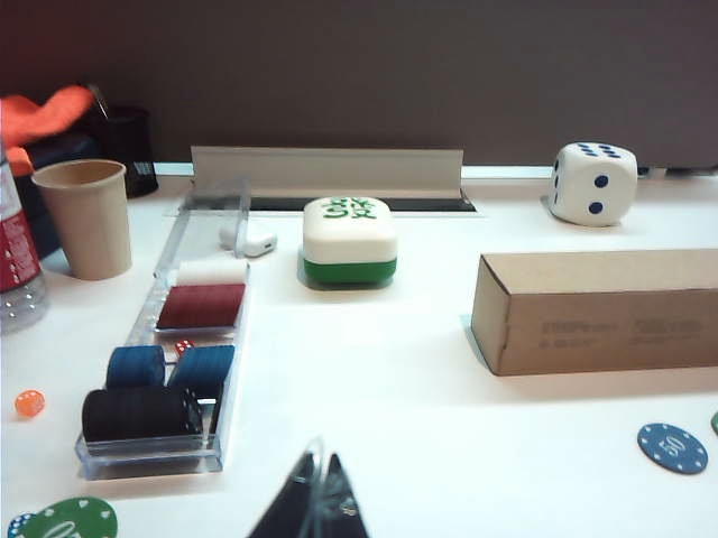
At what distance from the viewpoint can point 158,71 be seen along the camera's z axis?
2.147ft

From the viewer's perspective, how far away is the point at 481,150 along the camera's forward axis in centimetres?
73.9

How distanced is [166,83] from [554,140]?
53.9 cm

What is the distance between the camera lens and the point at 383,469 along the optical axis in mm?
291

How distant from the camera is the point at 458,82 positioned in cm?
68.6

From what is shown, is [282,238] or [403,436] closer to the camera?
[403,436]

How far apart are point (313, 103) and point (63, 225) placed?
36.4 centimetres

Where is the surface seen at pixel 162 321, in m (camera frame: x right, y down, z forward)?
(-0.150, 0.037, 0.372)

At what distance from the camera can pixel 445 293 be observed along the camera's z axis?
1.531 feet

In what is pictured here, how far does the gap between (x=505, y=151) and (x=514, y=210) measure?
0.427 ft

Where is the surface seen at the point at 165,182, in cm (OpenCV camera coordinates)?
(-28.4, -12.4, 71.5)

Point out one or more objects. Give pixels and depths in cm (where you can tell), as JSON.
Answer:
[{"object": "paper cup", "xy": [84, 216], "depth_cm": 43.4}, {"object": "white-and-green case", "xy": [349, 240], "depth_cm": 44.2}, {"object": "rectangular box", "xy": [605, 309], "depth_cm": 35.0}, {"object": "blue chip", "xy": [672, 448], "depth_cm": 30.9}, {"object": "clear chip tray", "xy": [192, 334]}, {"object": "large die", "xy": [594, 182], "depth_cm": 59.0}]

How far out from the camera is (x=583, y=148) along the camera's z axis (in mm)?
619

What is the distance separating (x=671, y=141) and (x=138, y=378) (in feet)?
2.550

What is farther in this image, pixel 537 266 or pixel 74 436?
pixel 537 266

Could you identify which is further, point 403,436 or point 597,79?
point 597,79

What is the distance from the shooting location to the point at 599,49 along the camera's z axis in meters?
0.678

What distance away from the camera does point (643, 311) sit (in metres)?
0.354
